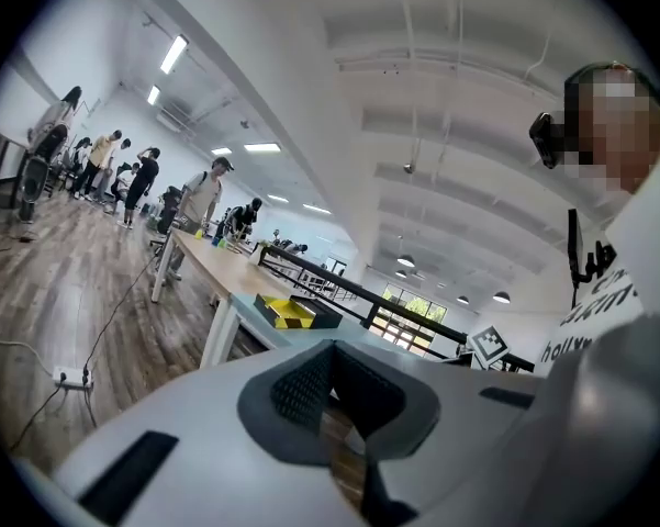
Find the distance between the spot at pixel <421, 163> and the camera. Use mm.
About 2683 mm

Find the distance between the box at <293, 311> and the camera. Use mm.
About 810 mm

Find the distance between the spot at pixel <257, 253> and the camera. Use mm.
About 1550 mm

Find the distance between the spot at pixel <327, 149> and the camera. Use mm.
About 2068 mm

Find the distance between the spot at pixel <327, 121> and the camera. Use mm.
About 1763 mm

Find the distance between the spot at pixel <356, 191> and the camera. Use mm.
About 3417 mm

